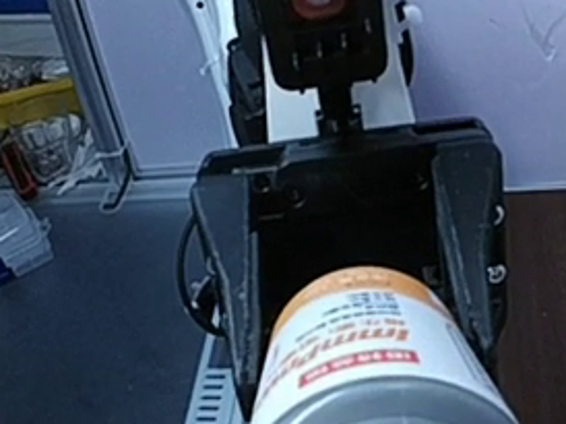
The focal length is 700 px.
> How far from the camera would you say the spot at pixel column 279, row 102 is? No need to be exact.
24 centimeters.
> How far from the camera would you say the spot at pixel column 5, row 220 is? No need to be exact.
74 centimeters.
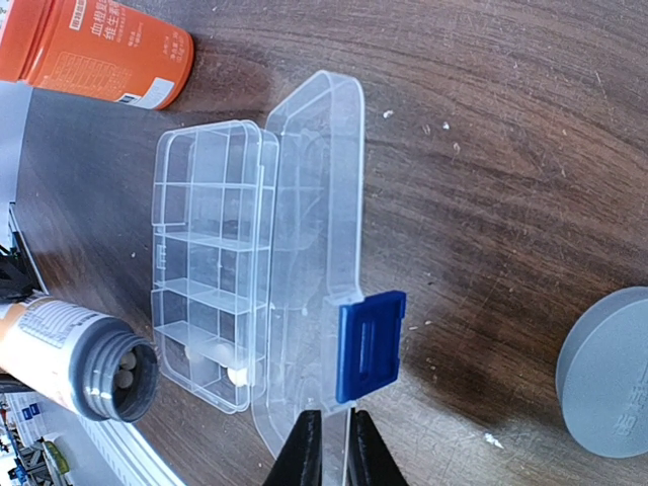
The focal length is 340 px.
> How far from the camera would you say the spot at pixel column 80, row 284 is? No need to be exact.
26 centimeters.
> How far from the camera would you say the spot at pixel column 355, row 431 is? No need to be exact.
8 centimeters.
